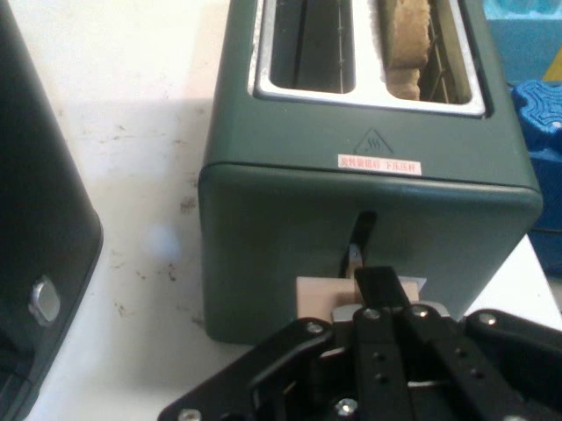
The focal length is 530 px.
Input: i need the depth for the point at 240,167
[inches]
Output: Approximately 7.3 inches
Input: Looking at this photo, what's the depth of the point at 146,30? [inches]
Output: Approximately 18.6 inches
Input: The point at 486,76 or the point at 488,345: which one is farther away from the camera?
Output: The point at 486,76
